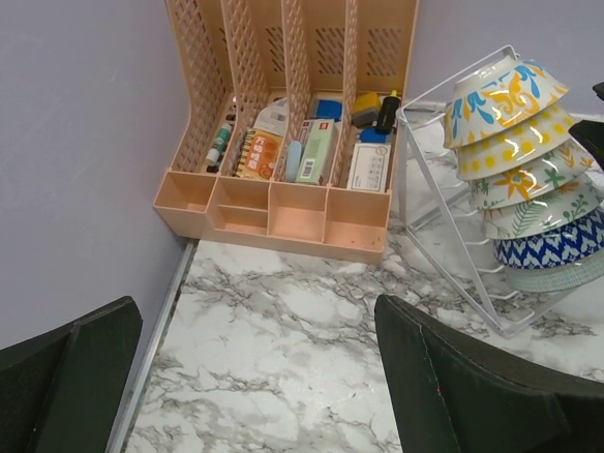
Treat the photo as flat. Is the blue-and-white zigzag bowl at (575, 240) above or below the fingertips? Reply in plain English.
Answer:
In the photo, the blue-and-white zigzag bowl at (575, 240) is above the fingertips.
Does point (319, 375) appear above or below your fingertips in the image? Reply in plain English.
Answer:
In the image, point (319, 375) is below the fingertips.
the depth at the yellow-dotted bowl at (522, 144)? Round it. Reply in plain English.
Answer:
The camera depth at the yellow-dotted bowl at (522, 144) is 15 inches.
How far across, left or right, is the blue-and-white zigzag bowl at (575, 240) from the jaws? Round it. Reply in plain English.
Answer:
The left/right displacement of the blue-and-white zigzag bowl at (575, 240) relative to the tool tip is 12 inches right.
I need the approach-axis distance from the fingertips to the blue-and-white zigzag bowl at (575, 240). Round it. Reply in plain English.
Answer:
Ignoring sideways offset, the blue-and-white zigzag bowl at (575, 240) is ahead of the fingertips along the gripper's axis by 7 inches.
